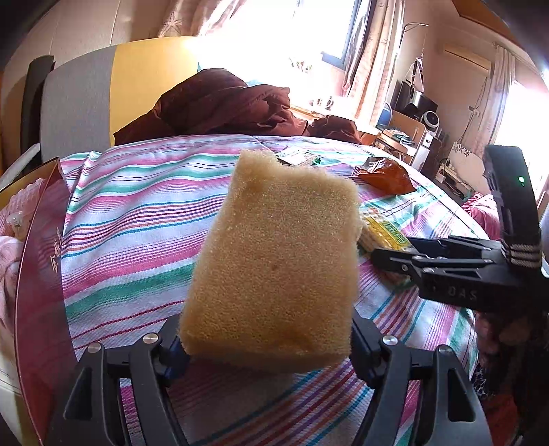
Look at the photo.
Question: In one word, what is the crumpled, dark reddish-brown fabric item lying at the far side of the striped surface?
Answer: Blanket

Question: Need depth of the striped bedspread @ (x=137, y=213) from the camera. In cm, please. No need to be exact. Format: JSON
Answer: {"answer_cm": 16}

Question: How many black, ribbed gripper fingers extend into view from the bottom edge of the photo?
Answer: Two fingers

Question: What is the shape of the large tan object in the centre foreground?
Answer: Blocky with rounded edges

